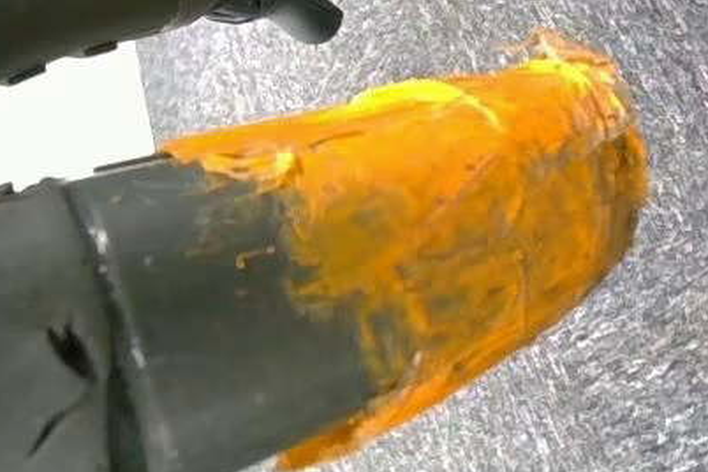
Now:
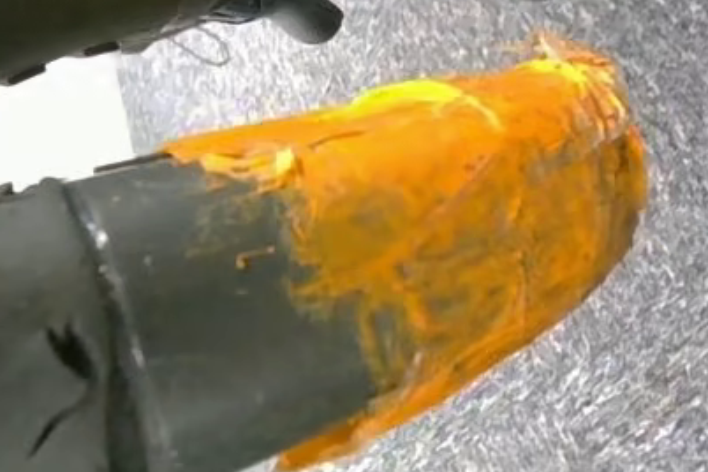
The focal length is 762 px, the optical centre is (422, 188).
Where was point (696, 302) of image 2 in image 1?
[702, 247]
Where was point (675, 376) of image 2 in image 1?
[673, 318]
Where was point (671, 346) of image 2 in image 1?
[673, 288]
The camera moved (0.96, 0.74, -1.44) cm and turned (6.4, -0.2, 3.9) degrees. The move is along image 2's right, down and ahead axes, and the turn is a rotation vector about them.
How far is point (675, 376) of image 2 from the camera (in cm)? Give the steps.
In image 1: (673, 318)
Lens distortion: small
With the camera's turn undone = (673, 318) rotated by (-6.4, 0.2, -3.9) degrees = (694, 390)
Disparity in x = 694 − 675 = 19 px
Pixels from centre = 694 − 422 = 272 px
Depth = (focal length × move right − pixels from centre × move ahead) ÷ disparity = (762 × 0.96 − 272 × (-1.44)) ÷ 19 = (731.52 − (-391.68)) ÷ 19 = 1123.2 ÷ 19 = 59.1 cm
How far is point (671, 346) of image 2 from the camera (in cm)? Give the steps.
In image 1: (673, 288)
Lens distortion: small
With the camera's turn undone = (673, 288) rotated by (-6.4, 0.2, -3.9) degrees = (690, 358)
Disparity in x = 690 − 671 = 19 px
Pixels from centre = 690 − 422 = 268 px
Depth = (focal length × move right − pixels from centre × move ahead) ÷ disparity = (762 × 0.96 − 268 × (-1.44)) ÷ 19 = (731.52 − (-385.92)) ÷ 19 = 1117.44 ÷ 19 = 58.8 cm
